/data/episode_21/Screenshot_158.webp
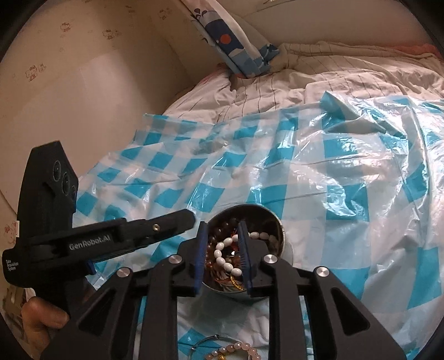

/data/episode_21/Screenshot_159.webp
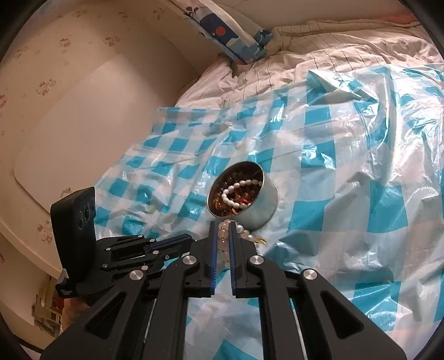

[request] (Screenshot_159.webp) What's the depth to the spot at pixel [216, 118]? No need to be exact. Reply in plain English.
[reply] It's about 578 mm away.
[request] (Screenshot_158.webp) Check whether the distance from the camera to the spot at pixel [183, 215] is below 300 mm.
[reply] yep
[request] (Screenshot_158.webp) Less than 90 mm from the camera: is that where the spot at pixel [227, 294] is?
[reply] nope
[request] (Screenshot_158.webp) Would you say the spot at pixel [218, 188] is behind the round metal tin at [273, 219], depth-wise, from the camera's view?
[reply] yep
